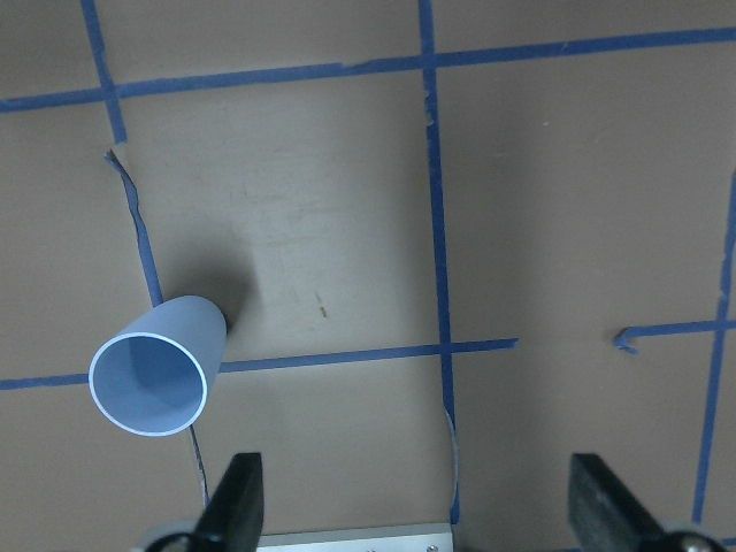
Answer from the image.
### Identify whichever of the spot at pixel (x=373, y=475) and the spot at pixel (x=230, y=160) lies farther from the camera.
The spot at pixel (x=373, y=475).

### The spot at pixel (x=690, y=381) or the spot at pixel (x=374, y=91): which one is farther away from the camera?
It's the spot at pixel (x=690, y=381).

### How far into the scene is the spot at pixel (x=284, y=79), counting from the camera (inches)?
It's about 15.7 inches away.

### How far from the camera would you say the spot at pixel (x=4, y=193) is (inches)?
About 16.6 inches.

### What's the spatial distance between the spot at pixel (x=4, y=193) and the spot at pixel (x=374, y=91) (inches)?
Roughly 12.0 inches.

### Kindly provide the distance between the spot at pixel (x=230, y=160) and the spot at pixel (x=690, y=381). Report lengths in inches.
About 17.7 inches, straight-line.

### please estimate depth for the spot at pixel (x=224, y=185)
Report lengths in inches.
I'd estimate 16.7 inches.

